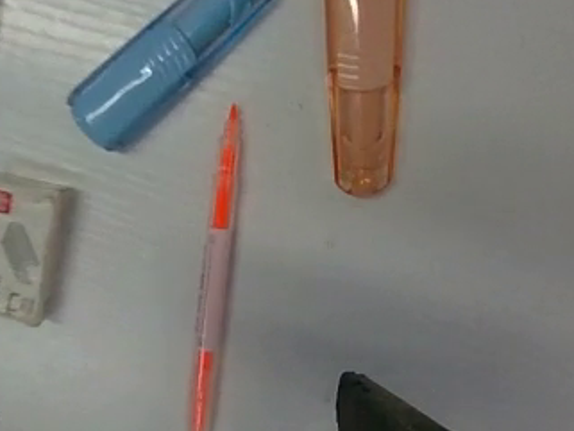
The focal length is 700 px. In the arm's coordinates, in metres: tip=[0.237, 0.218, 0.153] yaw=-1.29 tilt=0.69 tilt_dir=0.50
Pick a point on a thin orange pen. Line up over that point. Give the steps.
Thin orange pen: at (222, 220)
Where the gripper would land: (235, 285)
Offset right in the picture ≈ -0.005 m
Offset up in the picture ≈ 0.025 m
Picture right, in the arm's axes = (cos(yaw), sin(yaw)) = (cos(-1.29), sin(-1.29)) = (0.277, -0.961)
Picture up, in the arm's axes = (-sin(yaw), cos(yaw)) = (0.961, 0.277)
Move = offset right · picture right + offset up · picture up = -0.005 · (0.277, -0.961) + 0.025 · (0.961, 0.277) = (0.023, 0.012) m
New position = tip + move = (0.237, 0.218) + (0.023, 0.012) = (0.260, 0.230) m
Length of the move = √(0.023² + 0.012²) = 0.026 m
Lined up to begin with (within 0.02 m)? 0.026 ≥ 0.02, so no
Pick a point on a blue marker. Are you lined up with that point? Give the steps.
Blue marker: at (124, 99)
Where the gripper would land: (235, 285)
Offset right in the picture ≈ -0.039 m
Offset up in the picture ≈ 0.068 m
Picture right, in the arm's axes = (cos(yaw), sin(yaw)) = (cos(-1.29), sin(-1.29)) = (0.277, -0.961)
Picture up, in the arm's axes = (-sin(yaw), cos(yaw)) = (0.961, 0.277)
Move = offset right · picture right + offset up · picture up = -0.039 · (0.277, -0.961) + 0.068 · (0.961, 0.277) = (0.055, 0.056) m
New position = tip + move = (0.237, 0.218) + (0.055, 0.056) = (0.292, 0.274) m
Length of the move = √(0.055² + 0.056²) = 0.078 m
Lined up (within 0.02 m)? 0.078 ≥ 0.02, so no
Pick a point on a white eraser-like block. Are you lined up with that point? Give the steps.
White eraser-like block: at (24, 208)
Where the gripper would land: (235, 285)
Offset right in the picture ≈ -0.077 m
Offset up in the picture ≈ 0.030 m
Picture right, in the arm's axes = (cos(yaw), sin(yaw)) = (cos(-1.29), sin(-1.29)) = (0.277, -0.961)
Picture up, in the arm's axes = (-sin(yaw), cos(yaw)) = (0.961, 0.277)
Move = offset right · picture right + offset up · picture up = -0.077 · (0.277, -0.961) + 0.030 · (0.961, 0.277) = (0.008, 0.082) m
New position = tip + move = (0.237, 0.218) + (0.008, 0.082) = (0.245, 0.300) m
Length of the move = √(0.008² + 0.082²) = 0.082 m
Lined up (within 0.02 m)? 0.082 ≥ 0.02, so no
